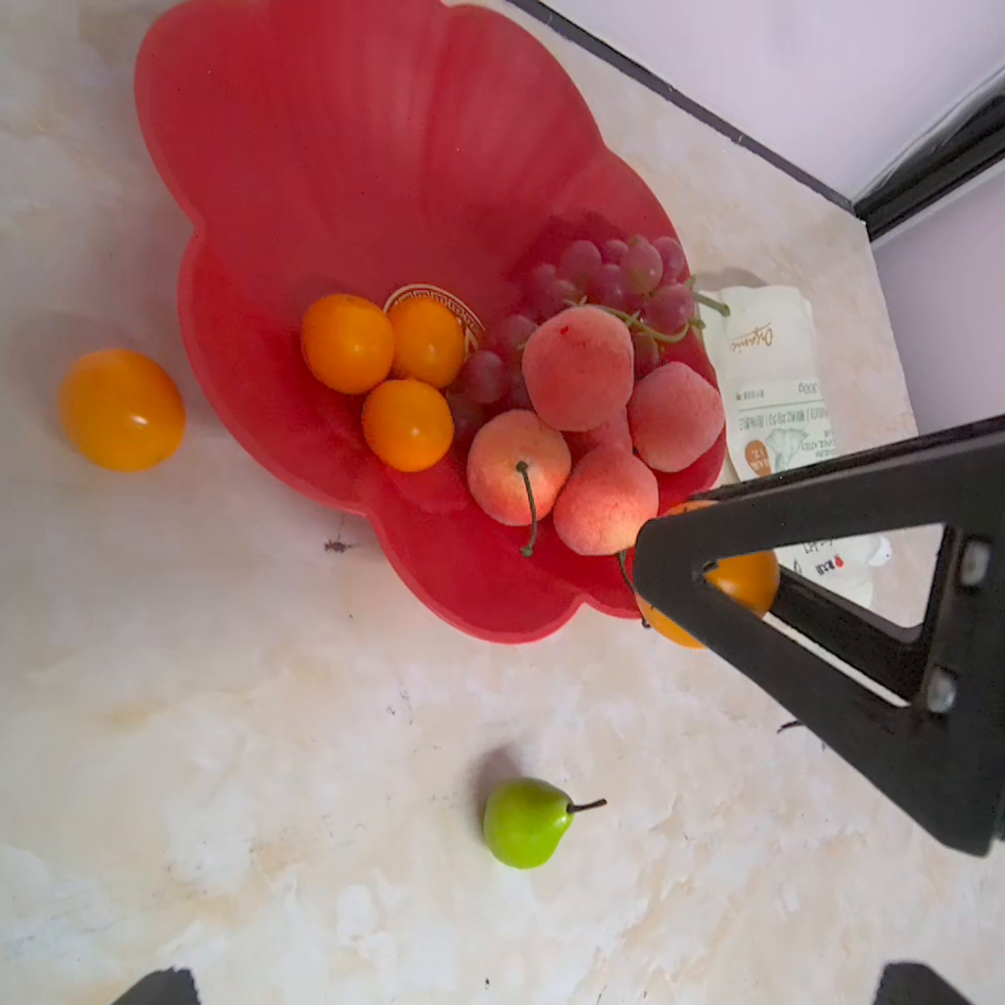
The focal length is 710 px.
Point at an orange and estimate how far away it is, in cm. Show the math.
Pixel: (346, 333)
Edges: (301, 343), (394, 343)
Size in pixels = 394 - 301 = 93 px
Physical size ~ 3.1 cm
Distance = focal length * physical size / size in pixels = 710 * 3.1 / 93 = 23.7 cm
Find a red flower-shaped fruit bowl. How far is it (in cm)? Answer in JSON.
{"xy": [375, 143], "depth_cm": 28.5}
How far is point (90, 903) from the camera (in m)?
0.192
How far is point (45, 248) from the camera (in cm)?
21.9
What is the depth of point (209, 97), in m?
0.211
